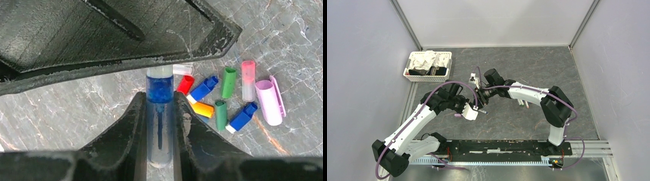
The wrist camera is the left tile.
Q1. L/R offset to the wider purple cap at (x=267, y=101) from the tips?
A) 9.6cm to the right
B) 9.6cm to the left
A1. A

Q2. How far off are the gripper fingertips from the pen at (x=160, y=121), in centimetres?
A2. 2.9cm.

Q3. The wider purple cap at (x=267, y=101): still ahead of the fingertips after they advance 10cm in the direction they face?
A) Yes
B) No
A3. B

